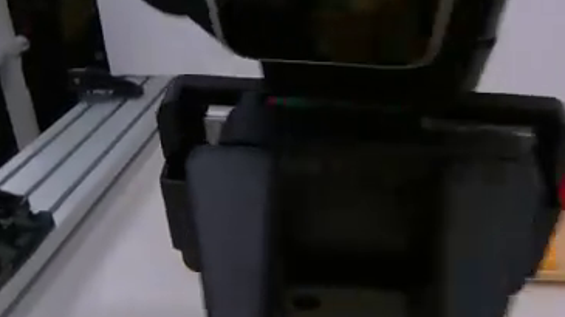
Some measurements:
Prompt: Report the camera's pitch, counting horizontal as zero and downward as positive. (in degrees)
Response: About 27 degrees

